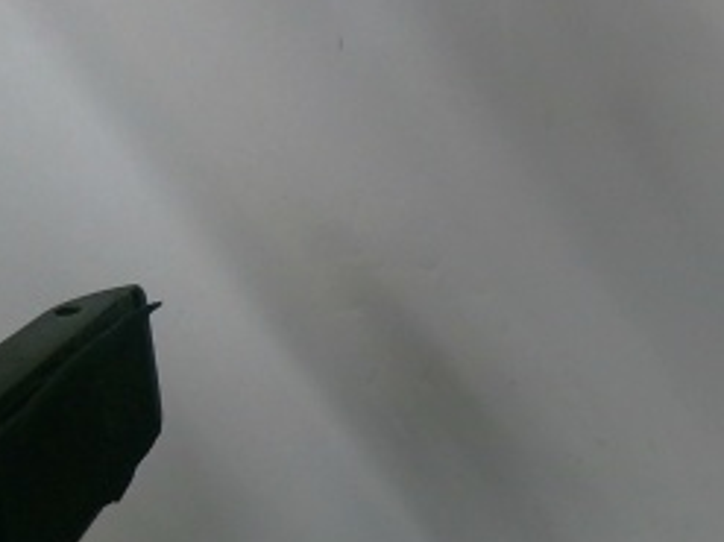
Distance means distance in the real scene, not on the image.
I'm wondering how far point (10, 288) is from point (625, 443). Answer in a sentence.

The segment joining point (625, 443) and point (10, 288) has a length of 162 millimetres.

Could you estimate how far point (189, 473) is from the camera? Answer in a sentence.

Relative to the camera, point (189, 473) sits at a depth of 166 millimetres.

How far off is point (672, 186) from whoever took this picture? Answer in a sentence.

The picture puts point (672, 186) at a depth of 159 millimetres.

